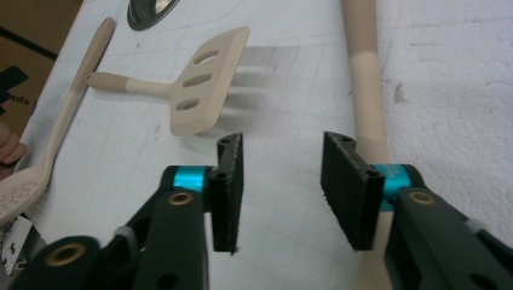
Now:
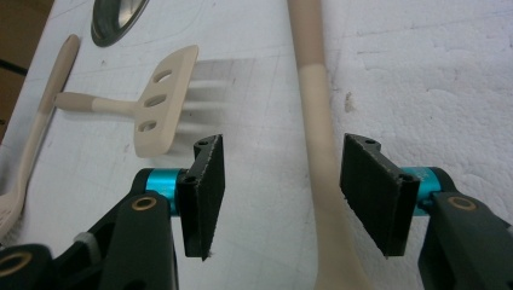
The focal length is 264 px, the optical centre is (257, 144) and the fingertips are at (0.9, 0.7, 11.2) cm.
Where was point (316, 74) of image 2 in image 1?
[366, 63]
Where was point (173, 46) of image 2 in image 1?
[212, 32]
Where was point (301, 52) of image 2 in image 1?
[352, 41]
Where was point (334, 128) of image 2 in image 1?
[382, 118]
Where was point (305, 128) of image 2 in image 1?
[351, 116]
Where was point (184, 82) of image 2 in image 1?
[233, 62]
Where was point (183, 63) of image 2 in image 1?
[232, 43]
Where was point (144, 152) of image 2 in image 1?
[181, 131]
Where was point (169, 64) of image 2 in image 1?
[215, 45]
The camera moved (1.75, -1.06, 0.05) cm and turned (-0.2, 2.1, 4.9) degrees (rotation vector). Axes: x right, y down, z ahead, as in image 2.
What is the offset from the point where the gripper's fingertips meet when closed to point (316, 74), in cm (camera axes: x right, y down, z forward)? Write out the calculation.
In image 1: (366, 63)
Lens distortion: small
Corrected for the turn = (366, 63) rotated by (0.2, -2.1, -4.9) degrees = (348, 55)
Shift in x = 348 - 316 = 32 px
Pixels from centre = 348 - 257 = 91 px
Depth = (focal length * move right - pixels from centre * move ahead) / shift = (264 * 1.75 - 91 * 0.05) / 32 = (462 - 4.55) / 32 = 457.45 / 32 = 14.3 cm
Right of the camera = (x - centre x) * depth / focal length = (316 - 257) * 14.3 / 264 = 3.2 cm
Down from the camera = (y - centre y) * depth / focal length = (74 - 144) * 14.3 / 264 = -3.8 cm
Offset = (right, down, depth) - fingertips = (3.2, -3.8, 14.3) - (0.9, 0.7, 11.2) = (2.3, -4.5, 3.1) cm
Between the fingers? no
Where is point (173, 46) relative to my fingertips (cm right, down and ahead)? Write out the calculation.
In image 1: (212, 32)
Lens distortion: small
Corrected for the turn = (212, 32) rotated by (0.2, -2.1, -4.9) degrees = (192, 35)
Shift in x = 192 - 173 = 19 px
Pixels from centre = 192 - 257 = -65 px
Depth = (focal length * move right - pixels from centre * move ahead) / shift = (264 * 1.75 - (-65) * 0.05) / 19 = (462 - (-3.25)) / 19 = 465.25 / 19 = 24.5 cm
Right of the camera = (x - centre x) * depth / focal length = (173 - 257) * 24.5 / 264 = -7.8 cm
Down from the camera = (y - centre y) * depth / focal length = (46 - 144) * 24.5 / 264 = -9.1 cm
Offset = (right, down, depth) - fingertips = (-7.8, -9.1, 24.5) - (0.9, 0.7, 11.2) = (-8.7, -9.8, 13.3) cm
Between the fingers? no
